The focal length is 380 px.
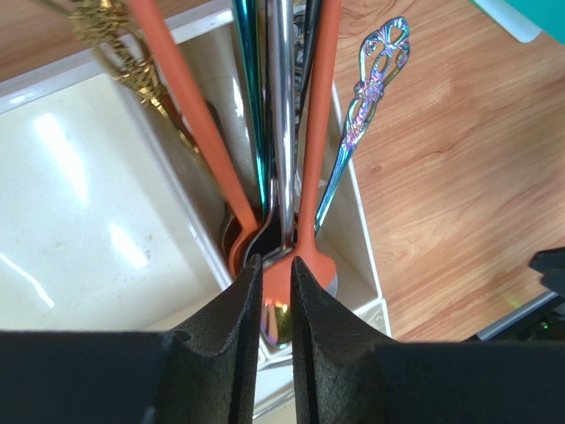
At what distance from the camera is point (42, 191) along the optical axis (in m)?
0.194

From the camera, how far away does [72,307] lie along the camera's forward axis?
228mm

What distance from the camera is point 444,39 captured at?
24.4 centimetres

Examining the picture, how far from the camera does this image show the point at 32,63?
171 millimetres

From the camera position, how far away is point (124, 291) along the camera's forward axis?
235 mm

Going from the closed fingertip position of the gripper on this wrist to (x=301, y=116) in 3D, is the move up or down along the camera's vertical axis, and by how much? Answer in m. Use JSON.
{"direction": "up", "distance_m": 0.057}

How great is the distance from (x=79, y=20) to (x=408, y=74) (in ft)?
0.655

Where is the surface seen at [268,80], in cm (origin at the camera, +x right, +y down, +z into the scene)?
(-0.5, -4.4, 12.8)

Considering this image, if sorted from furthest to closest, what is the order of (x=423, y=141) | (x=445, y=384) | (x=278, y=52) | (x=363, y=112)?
(x=423, y=141) → (x=363, y=112) → (x=278, y=52) → (x=445, y=384)

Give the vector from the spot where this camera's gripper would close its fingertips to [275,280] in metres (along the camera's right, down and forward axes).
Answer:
(-0.001, 0.013, 0.035)

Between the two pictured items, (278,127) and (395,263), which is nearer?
(278,127)

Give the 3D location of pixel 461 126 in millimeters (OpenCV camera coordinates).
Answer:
(132, -63, 282)

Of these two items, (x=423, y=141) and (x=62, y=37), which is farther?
(x=423, y=141)

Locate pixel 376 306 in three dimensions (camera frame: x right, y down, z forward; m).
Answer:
(0.055, 0.055, 0.223)

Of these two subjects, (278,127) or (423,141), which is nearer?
(278,127)

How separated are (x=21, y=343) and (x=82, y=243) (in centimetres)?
20.2

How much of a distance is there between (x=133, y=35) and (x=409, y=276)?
297mm

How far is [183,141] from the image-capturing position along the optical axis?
5.51 inches

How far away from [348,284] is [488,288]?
240mm

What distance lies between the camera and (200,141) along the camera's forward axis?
0.133 m

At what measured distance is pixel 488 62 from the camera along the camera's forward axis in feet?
0.869

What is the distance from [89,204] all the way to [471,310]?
1.246ft

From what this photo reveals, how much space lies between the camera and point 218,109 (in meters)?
0.208

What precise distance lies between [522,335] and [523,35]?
34.8cm

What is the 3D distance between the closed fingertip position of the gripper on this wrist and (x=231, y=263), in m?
0.045

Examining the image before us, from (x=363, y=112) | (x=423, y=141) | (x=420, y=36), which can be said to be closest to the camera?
(x=363, y=112)

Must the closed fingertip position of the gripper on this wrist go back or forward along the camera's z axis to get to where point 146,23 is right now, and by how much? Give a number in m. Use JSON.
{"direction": "back", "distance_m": 0.048}
